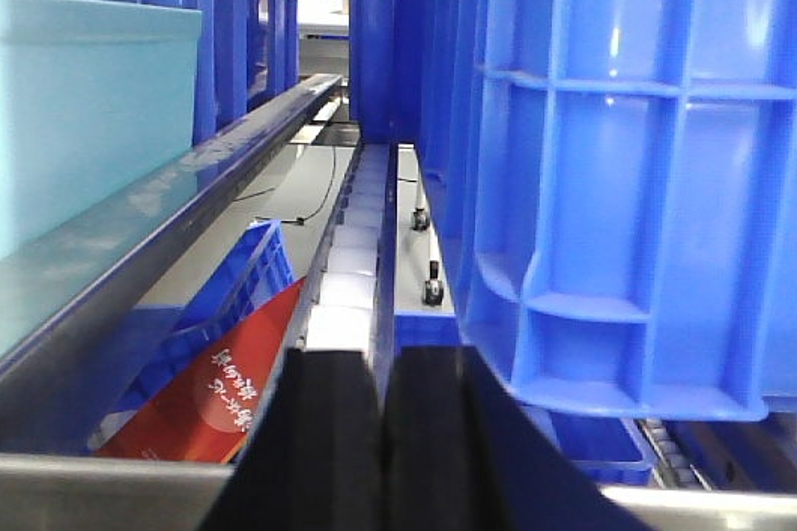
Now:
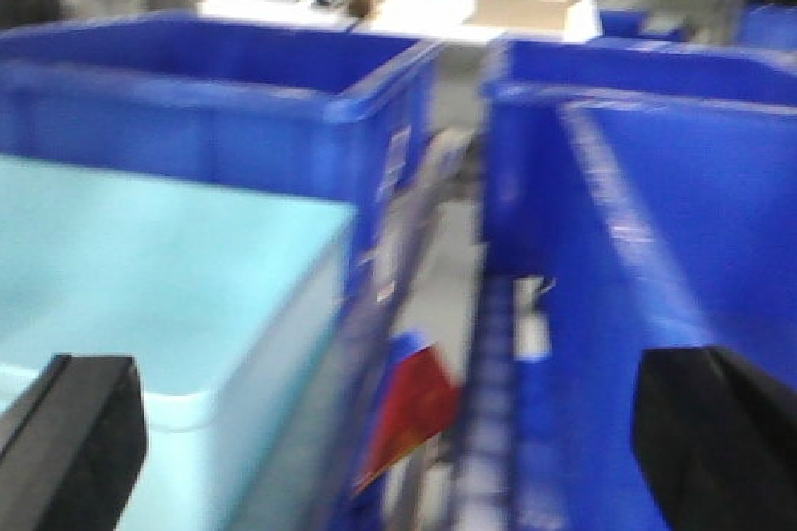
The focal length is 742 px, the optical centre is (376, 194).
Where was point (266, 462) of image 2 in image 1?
[101, 203]
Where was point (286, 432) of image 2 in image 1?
[127, 190]
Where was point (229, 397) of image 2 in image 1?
[32, 30]
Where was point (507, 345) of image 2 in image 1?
[381, 170]
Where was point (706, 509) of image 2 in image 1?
on the gripper
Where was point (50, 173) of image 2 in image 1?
out of view
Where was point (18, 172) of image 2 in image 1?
out of view
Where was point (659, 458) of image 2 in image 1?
on the gripper
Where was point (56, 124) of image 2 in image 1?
out of view
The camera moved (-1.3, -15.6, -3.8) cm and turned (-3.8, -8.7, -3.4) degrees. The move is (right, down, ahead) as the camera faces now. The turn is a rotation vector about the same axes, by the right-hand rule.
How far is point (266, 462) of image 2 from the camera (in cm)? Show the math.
In image 1: (101, 203)
Lens distortion: small
With the camera's turn undone = (101, 203) rotated by (3.8, 8.7, 3.4) degrees = (224, 142)
Parallax in y = 142 - 462 = -320 px
Pixels from centre = 142 - 194 = -52 px
Depth = (focal length · move down - pixels from centre · move ahead) / parallax = (742 · (-15.6) - (-52) · (-3.8)) / (-320) = (-11575.2 - 197.6) / (-320) = -11772.8 / (-320) = 36.8 cm
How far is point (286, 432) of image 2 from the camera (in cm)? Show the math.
In image 1: (127, 190)
Lens distortion: small
With the camera's turn undone = (127, 190) rotated by (3.8, 8.7, 3.4) degrees = (249, 131)
Parallax in y = 131 - 432 = -301 px
Pixels from centre = 131 - 194 = -63 px
Depth = (focal length · move down - pixels from centre · move ahead) / parallax = (742 · (-15.6) - (-63) · (-3.8)) / (-301) = (-11575.2 - 239.4) / (-301) = -11814.6 / (-301) = 39.3 cm
